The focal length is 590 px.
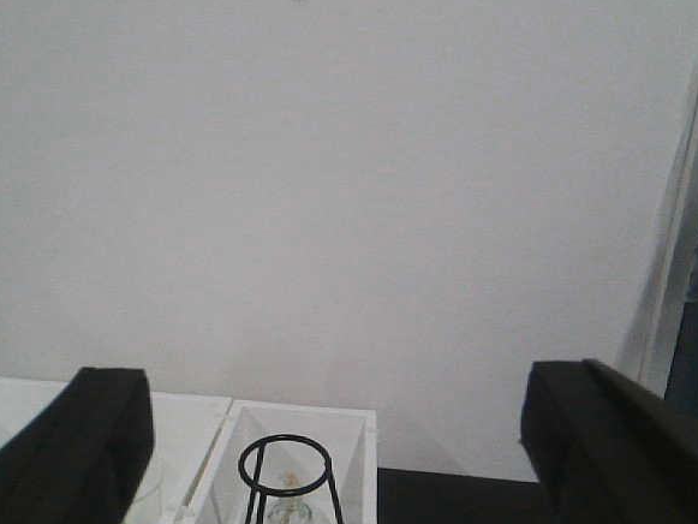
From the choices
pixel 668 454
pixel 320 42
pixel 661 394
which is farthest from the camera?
pixel 661 394

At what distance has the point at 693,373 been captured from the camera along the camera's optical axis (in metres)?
0.641

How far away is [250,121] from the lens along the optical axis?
626 mm

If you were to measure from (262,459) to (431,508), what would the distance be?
230 mm

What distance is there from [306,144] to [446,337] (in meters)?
0.270

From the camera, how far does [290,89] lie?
0.614m

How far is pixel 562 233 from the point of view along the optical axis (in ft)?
2.103

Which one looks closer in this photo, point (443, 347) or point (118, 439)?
point (118, 439)

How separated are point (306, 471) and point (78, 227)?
375 mm

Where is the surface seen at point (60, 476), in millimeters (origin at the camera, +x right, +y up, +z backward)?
(-38, -28, -78)

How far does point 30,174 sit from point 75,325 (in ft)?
0.602

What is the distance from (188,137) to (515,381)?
46.2cm

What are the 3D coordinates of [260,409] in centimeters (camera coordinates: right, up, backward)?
(-9.7, -16.0, -64.2)

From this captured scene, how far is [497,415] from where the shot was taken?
705mm

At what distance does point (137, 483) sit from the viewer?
0.355 feet

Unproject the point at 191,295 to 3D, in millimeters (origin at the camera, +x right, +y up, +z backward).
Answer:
(-184, -39, -687)

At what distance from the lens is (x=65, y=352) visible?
2.363 feet

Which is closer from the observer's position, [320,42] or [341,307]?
[320,42]

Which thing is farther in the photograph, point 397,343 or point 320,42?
point 397,343

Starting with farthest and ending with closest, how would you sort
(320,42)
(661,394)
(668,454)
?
(661,394) → (320,42) → (668,454)

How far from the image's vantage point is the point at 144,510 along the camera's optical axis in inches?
21.90

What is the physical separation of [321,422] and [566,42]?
0.465m

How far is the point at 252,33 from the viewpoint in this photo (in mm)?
599
